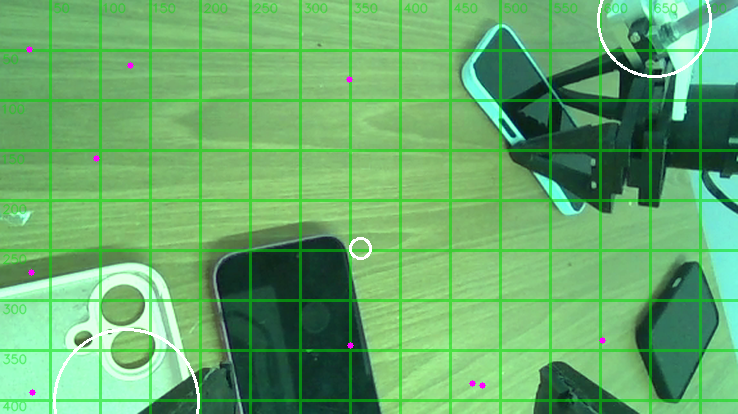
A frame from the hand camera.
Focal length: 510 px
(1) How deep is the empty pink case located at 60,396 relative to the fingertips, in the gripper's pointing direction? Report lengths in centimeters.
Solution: 6.4
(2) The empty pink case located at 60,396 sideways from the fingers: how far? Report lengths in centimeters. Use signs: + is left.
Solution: 11.7
